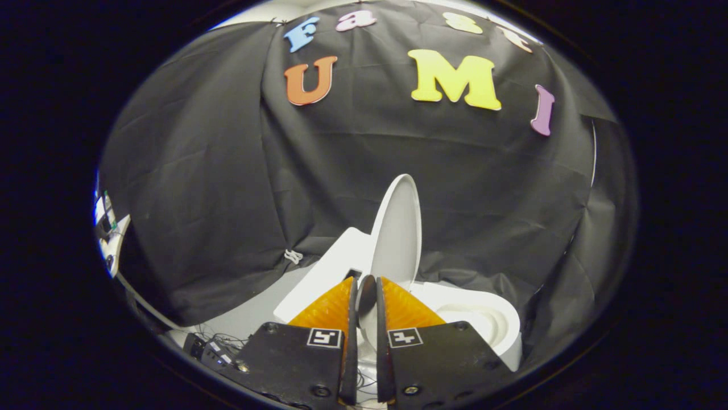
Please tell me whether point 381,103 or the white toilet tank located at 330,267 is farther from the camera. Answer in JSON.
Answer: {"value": "point 381,103"}
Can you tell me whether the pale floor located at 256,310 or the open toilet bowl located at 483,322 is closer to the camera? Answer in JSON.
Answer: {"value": "open toilet bowl"}
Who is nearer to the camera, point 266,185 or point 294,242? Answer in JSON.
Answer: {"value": "point 266,185"}
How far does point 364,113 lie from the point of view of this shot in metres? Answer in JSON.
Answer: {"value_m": 0.815}
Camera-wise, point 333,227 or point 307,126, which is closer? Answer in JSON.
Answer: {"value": "point 307,126"}
